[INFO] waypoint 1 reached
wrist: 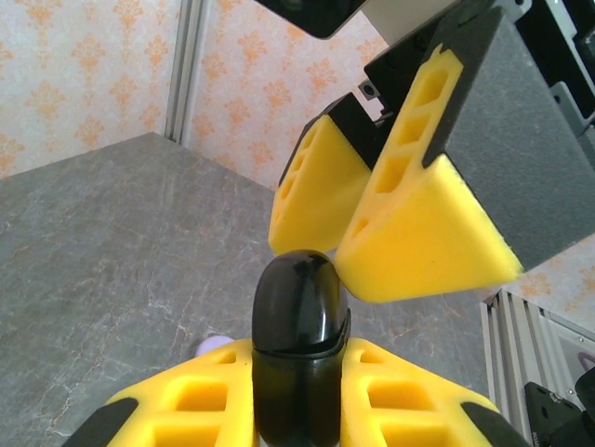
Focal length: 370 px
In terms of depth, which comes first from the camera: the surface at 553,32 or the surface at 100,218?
the surface at 553,32
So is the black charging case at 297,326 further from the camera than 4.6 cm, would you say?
yes
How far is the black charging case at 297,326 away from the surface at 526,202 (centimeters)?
5.8 cm
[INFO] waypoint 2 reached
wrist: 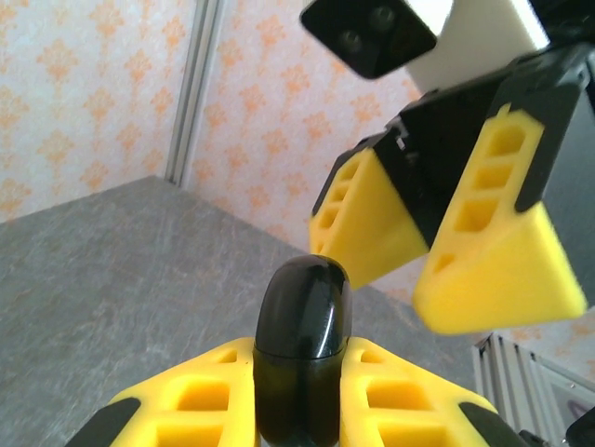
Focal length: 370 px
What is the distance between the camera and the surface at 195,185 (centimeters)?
83.4 cm
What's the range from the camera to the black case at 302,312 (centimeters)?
7.7 cm
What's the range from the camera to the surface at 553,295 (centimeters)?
9.0 cm
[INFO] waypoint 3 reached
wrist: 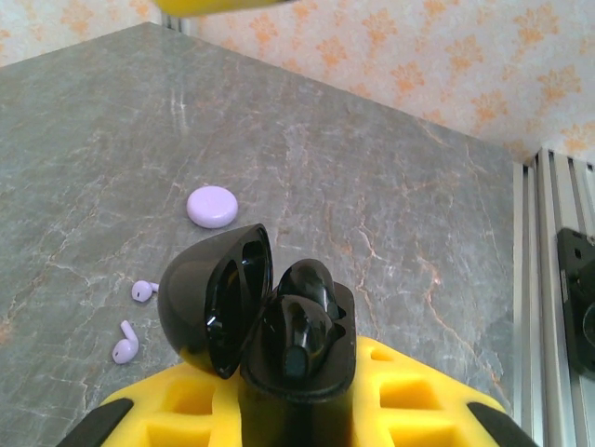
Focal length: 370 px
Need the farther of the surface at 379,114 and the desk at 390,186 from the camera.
the surface at 379,114
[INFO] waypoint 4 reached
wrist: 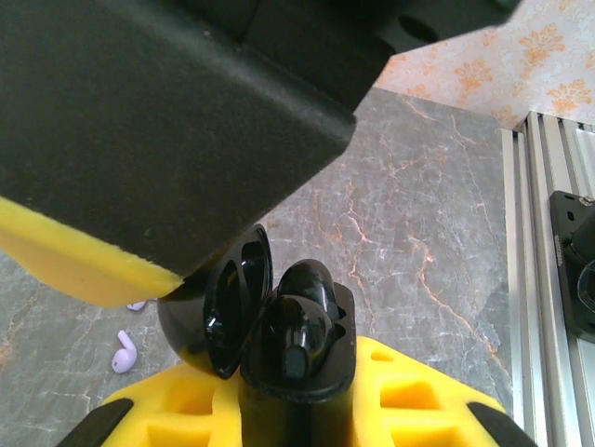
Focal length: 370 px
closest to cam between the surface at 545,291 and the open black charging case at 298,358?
the open black charging case at 298,358
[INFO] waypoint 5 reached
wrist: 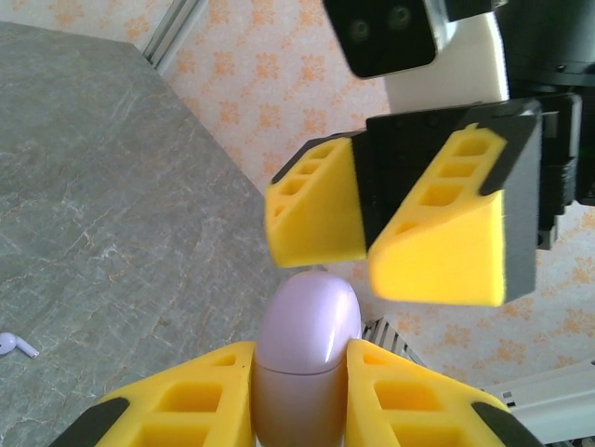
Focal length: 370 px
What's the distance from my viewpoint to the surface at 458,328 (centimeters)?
70.7 cm
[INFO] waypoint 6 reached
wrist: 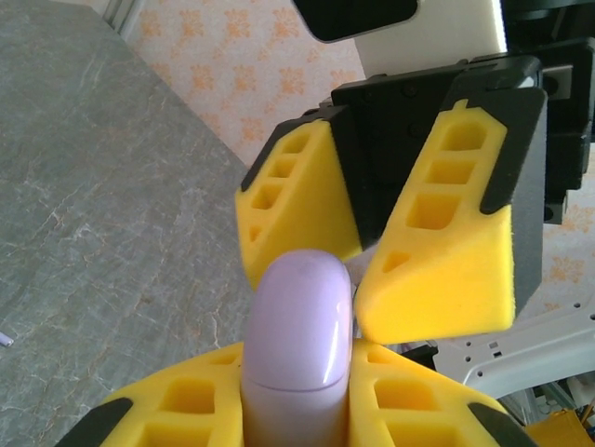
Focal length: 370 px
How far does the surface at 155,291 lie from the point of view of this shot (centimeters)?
40.6 cm
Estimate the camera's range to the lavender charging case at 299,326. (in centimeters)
6.4 cm
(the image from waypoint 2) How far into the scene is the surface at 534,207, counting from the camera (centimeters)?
8.3 cm
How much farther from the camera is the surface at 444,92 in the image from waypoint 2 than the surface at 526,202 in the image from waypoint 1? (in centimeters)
6.5 cm
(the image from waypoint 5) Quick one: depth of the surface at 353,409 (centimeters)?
6.1 cm
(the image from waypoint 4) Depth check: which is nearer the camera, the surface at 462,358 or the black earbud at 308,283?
the black earbud at 308,283
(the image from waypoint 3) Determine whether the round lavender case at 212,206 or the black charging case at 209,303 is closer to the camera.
the black charging case
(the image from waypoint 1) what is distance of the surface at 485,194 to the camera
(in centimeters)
7.8 cm
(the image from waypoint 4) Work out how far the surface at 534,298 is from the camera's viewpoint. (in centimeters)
33.9 cm
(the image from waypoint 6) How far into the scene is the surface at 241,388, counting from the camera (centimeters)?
6.5 cm
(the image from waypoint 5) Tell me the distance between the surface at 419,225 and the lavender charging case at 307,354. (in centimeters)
4.6 cm
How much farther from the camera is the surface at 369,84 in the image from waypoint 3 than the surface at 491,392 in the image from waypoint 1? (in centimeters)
19.3 cm
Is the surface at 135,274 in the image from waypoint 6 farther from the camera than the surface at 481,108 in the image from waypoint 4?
no
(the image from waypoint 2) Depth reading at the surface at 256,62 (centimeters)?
68.9 cm
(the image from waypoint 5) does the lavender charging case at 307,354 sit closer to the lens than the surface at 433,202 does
yes
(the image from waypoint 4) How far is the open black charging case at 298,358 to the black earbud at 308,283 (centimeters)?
2.1 cm
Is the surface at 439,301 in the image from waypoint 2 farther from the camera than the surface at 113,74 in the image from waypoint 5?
no
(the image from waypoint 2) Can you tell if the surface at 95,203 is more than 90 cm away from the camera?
no
